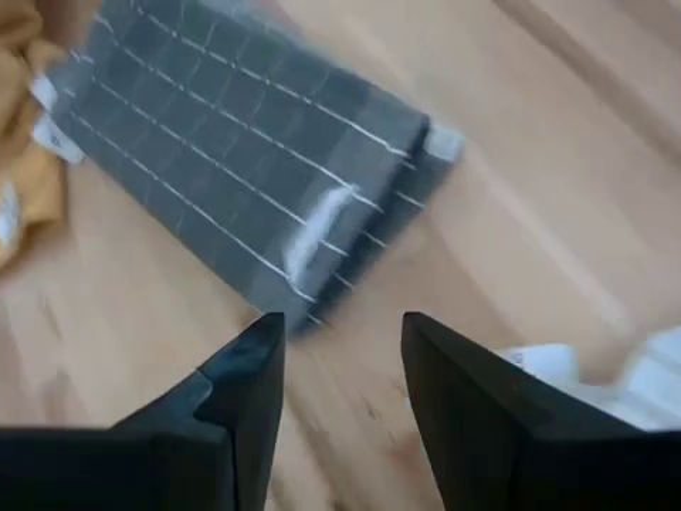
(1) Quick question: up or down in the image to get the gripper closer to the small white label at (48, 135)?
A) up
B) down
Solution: A) up
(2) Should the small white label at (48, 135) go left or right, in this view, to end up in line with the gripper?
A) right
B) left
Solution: A) right
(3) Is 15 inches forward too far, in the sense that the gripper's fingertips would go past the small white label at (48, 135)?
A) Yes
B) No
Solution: A) Yes
